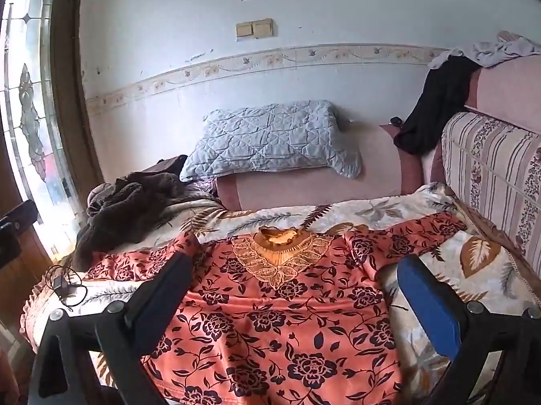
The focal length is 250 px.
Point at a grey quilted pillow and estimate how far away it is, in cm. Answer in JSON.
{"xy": [273, 138], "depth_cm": 83.7}
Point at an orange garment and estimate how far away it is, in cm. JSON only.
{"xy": [309, 348], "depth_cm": 36.2}
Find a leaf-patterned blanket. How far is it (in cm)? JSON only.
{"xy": [481, 272], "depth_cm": 44.2}
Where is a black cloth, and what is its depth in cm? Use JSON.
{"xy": [445, 90], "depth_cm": 74.6}
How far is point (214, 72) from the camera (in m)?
1.036
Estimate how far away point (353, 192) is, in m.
0.892
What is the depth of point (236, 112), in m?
1.019
